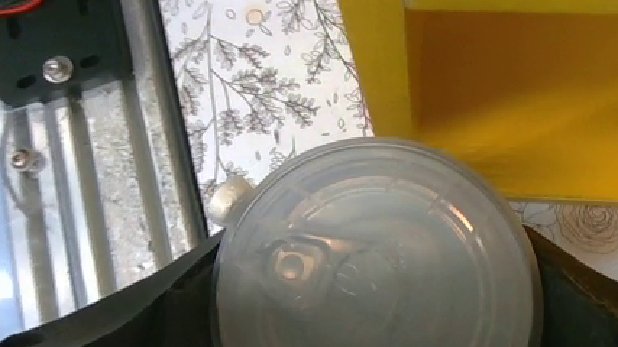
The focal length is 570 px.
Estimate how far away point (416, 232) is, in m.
0.11
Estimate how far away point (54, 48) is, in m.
0.30
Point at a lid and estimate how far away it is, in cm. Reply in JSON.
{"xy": [378, 285], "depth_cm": 10.9}
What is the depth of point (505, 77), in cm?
28.1
